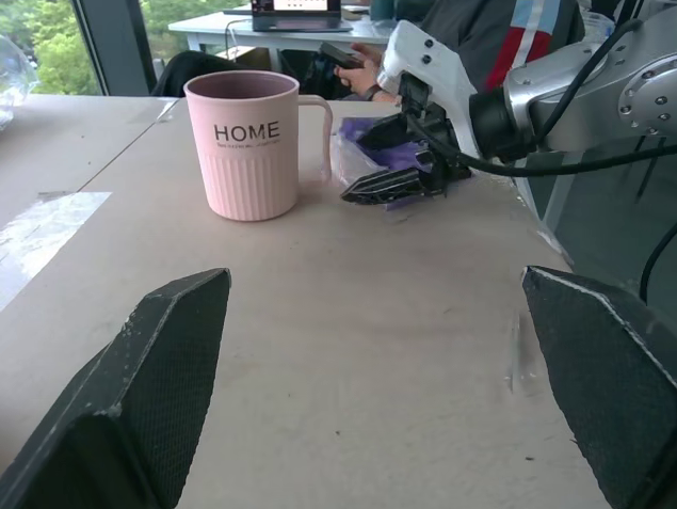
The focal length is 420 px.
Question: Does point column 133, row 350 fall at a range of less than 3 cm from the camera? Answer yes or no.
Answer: No

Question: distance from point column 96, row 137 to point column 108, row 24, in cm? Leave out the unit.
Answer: 50.7

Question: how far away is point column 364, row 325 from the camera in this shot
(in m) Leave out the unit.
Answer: 0.261

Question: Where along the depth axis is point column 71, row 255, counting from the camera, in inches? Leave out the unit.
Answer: 12.5

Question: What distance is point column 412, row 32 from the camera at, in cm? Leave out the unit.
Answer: 29.9

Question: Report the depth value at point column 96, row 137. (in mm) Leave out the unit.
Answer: 511

